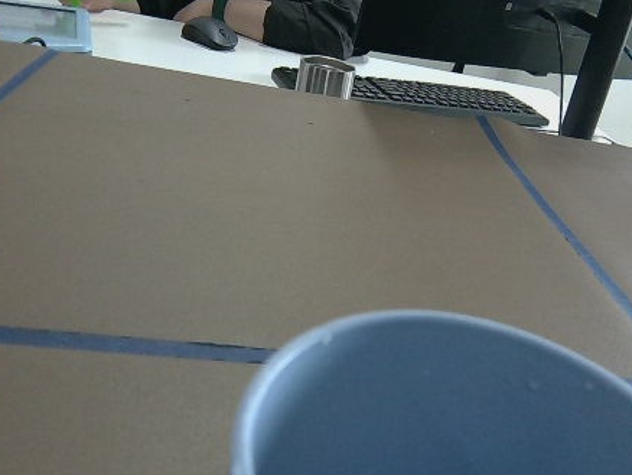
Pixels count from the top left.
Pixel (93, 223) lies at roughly thirty-six centimetres from the camera.
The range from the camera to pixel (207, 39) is one hundred fourteen centimetres.
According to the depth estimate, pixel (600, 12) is seventy-three centimetres from the camera.
